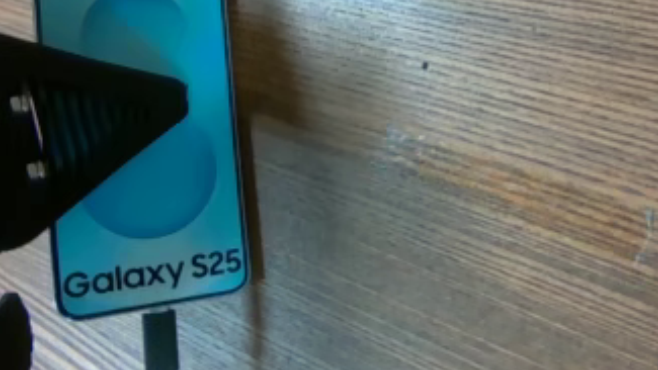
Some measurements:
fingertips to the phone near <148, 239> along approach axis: 4.6 inches.
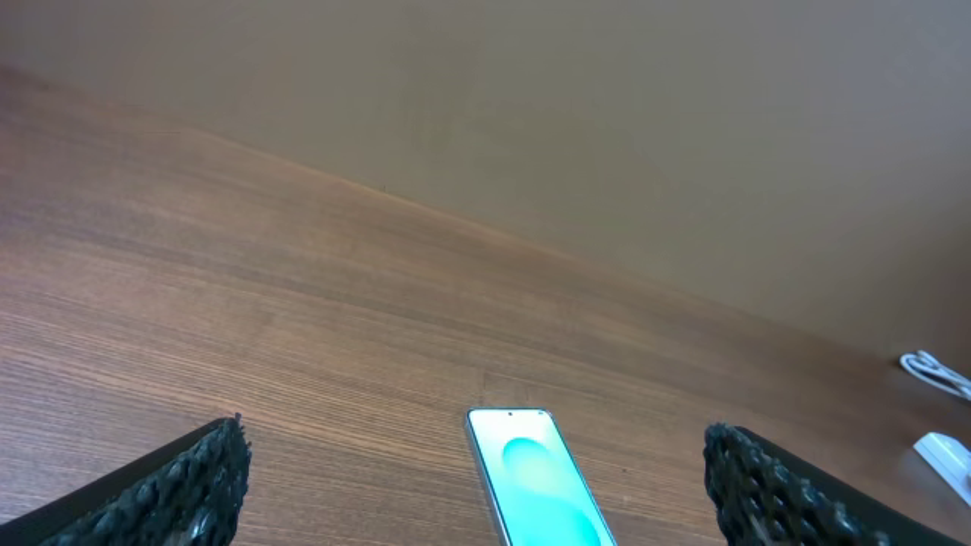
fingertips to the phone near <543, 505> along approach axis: 5.2 inches.
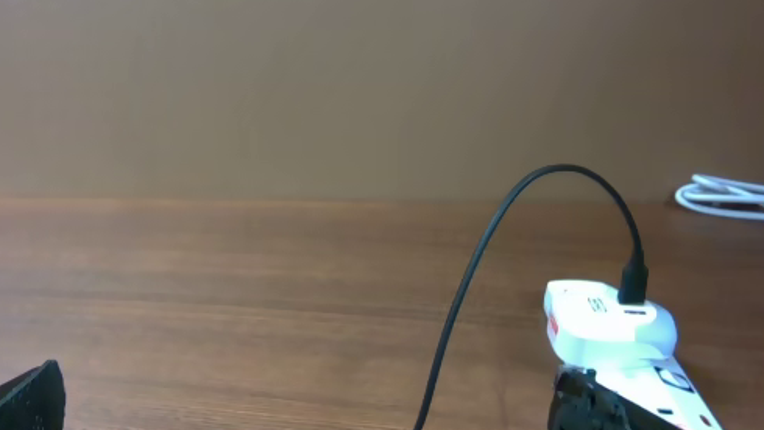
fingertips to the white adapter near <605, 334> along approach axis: 6.9 inches.
